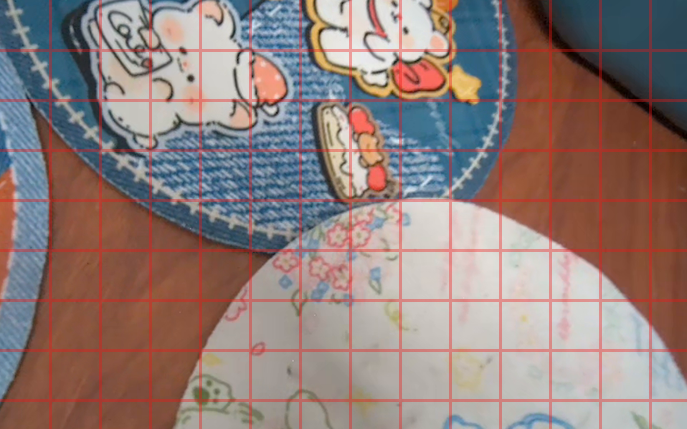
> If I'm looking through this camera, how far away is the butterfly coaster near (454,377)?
14.2 cm.
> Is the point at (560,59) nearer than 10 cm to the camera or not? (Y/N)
N.
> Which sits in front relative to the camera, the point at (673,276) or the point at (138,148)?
The point at (138,148).
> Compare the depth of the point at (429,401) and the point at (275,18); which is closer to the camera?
The point at (429,401).
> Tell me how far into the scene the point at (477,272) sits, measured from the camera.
15.9 cm.
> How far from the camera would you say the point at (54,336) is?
10.3 cm.
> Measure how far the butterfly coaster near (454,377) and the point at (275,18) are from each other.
11.8 cm.
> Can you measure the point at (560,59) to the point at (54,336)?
20.3 cm.
